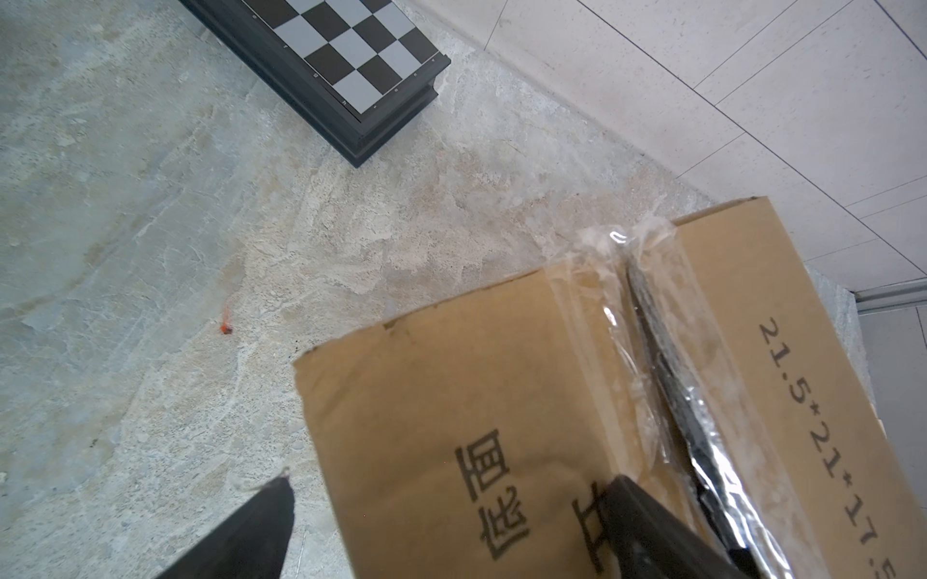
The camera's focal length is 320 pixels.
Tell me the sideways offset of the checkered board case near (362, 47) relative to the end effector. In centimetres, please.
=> 6.7 left
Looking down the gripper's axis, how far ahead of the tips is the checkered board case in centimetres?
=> 26.7
